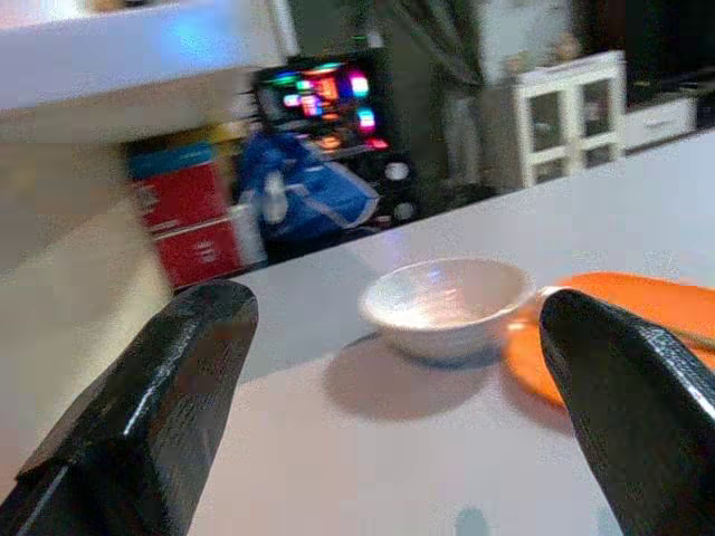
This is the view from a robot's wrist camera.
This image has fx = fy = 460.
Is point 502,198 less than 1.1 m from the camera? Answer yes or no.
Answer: Yes.
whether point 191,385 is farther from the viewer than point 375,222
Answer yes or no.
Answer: No.
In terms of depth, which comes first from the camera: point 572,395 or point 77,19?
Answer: Between point 572,395 and point 77,19, the one that comes first in depth is point 572,395.
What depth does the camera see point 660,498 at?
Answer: The range from the camera to point 660,498 is 0.07 m.
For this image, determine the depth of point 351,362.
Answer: Seen from the camera, point 351,362 lies at a depth of 0.45 m.
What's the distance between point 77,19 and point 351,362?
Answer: Measured point to point, point 77,19 and point 351,362 are 0.34 m apart.
